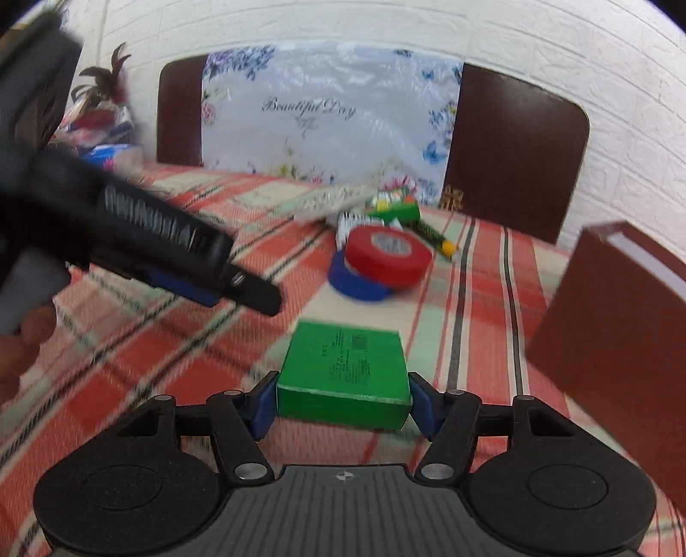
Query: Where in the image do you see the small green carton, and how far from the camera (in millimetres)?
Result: (397, 212), 360 mm
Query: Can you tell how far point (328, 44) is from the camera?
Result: It's 405 mm away.
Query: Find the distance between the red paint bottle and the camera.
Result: I can't spot any red paint bottle.
